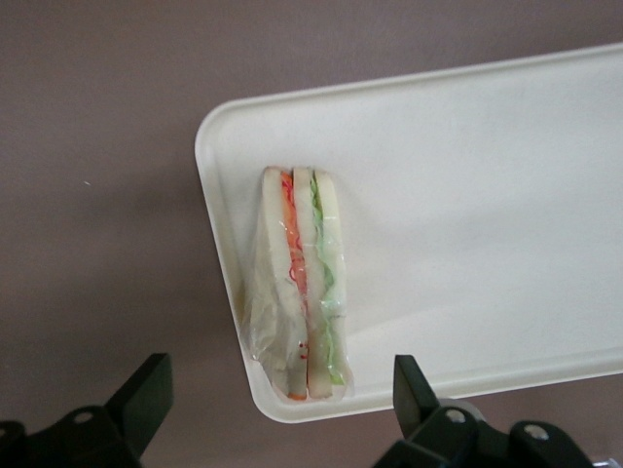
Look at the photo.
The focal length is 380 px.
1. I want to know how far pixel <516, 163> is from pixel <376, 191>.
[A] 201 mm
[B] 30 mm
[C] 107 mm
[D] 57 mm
[C] 107 mm
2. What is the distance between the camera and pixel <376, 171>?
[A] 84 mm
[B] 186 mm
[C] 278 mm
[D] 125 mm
[C] 278 mm
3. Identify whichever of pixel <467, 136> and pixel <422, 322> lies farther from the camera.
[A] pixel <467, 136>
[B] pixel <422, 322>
[B] pixel <422, 322>
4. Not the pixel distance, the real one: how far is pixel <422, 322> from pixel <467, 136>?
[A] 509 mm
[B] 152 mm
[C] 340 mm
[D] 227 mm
[B] 152 mm
